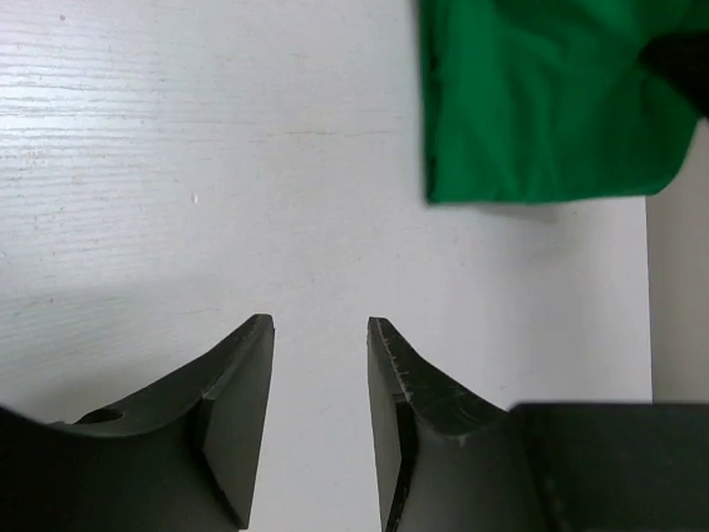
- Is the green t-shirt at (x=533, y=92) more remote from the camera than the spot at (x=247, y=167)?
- yes
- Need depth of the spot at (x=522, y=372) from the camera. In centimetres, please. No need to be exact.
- 46cm
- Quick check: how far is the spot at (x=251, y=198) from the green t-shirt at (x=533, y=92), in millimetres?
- 248mm
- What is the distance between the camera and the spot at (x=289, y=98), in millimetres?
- 285mm
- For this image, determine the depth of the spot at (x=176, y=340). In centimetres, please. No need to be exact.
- 25cm
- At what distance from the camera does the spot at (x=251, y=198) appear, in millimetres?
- 271mm
